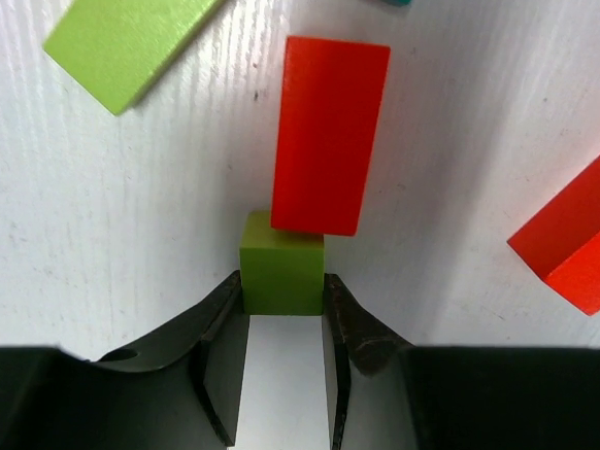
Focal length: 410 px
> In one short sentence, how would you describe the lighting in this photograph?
The lighting is bright and casts soft shadows on the pale surface.
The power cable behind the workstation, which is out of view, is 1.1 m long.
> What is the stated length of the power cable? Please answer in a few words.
1.1 m
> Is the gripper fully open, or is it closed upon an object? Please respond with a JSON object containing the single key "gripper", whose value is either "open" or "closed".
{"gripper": "closed"}
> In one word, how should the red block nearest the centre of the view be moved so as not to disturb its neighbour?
Gently
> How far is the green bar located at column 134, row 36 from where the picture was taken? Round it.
10cm
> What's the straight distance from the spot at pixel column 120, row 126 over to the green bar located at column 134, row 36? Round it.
3cm
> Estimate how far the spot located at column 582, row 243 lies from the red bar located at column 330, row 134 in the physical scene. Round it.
8cm
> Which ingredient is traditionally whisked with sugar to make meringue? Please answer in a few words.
Egg whites
